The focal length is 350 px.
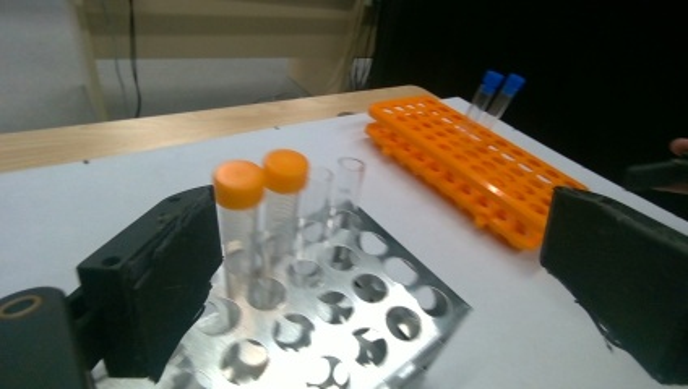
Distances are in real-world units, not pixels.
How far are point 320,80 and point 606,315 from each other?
2.11 m

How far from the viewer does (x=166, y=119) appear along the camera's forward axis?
1.435 ft

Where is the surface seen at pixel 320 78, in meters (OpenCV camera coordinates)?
(-0.136, -0.676, 2.048)

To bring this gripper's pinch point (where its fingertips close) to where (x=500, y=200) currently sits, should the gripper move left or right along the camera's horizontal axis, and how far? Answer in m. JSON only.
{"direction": "right", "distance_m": 0.138}

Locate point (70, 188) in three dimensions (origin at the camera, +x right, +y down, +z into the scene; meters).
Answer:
(-0.225, -0.005, 0.287)

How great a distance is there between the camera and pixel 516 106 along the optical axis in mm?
1158

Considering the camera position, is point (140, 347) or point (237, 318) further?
point (237, 318)

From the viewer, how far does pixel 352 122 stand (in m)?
0.49

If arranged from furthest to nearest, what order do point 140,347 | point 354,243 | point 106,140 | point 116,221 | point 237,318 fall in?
1. point 106,140
2. point 116,221
3. point 354,243
4. point 237,318
5. point 140,347

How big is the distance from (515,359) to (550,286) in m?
0.10

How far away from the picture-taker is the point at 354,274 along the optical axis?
0.18 metres

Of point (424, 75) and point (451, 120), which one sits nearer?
point (451, 120)

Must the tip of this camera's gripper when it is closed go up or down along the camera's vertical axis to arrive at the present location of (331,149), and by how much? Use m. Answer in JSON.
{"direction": "up", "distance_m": 0.056}

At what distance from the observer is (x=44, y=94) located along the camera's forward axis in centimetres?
162.0

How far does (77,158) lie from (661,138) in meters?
1.17

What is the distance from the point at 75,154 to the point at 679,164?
58.3 centimetres

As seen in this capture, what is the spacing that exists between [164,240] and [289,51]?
179.1cm

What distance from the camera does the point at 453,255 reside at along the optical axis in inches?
12.75

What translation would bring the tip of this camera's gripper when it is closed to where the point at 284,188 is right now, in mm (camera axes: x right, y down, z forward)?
(-36, -4, 43)

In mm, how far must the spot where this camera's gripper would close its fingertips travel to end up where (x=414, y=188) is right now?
292

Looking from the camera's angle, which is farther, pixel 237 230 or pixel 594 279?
pixel 237 230

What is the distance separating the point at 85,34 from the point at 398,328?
4.987 ft

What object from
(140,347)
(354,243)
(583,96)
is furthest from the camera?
(583,96)

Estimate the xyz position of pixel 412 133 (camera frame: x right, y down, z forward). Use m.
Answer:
(0.077, -0.068, 0.395)

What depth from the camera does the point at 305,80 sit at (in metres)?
2.18

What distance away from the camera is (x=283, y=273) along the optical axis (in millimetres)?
176

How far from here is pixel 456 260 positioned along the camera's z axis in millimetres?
320
